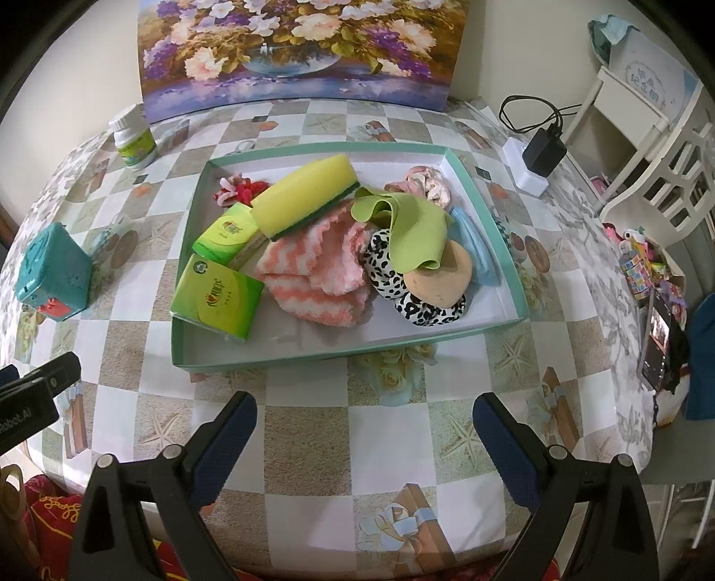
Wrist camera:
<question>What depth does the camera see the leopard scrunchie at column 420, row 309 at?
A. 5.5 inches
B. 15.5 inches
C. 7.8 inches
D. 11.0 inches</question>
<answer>C. 7.8 inches</answer>
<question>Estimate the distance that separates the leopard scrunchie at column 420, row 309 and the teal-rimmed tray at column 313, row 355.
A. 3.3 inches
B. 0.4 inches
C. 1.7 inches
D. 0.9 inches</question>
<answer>A. 3.3 inches</answer>
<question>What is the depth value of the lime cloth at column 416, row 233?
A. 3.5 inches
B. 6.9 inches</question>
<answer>B. 6.9 inches</answer>
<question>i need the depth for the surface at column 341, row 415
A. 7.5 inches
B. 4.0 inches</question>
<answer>A. 7.5 inches</answer>
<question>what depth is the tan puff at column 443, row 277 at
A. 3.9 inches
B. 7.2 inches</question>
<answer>B. 7.2 inches</answer>
